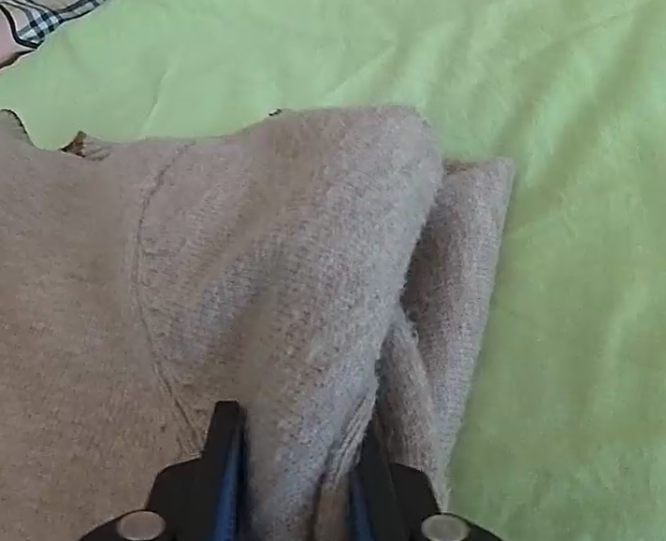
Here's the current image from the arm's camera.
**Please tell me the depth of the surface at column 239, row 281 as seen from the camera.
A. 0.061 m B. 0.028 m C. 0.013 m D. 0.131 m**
D. 0.131 m

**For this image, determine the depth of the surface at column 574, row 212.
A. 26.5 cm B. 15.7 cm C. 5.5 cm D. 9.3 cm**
B. 15.7 cm

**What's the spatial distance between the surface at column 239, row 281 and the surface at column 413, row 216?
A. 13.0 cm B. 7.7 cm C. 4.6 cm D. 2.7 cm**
C. 4.6 cm

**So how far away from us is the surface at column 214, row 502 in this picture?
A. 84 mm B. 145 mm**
A. 84 mm

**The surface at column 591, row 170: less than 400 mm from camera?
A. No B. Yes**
B. Yes

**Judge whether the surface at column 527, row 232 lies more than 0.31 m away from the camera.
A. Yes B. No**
B. No

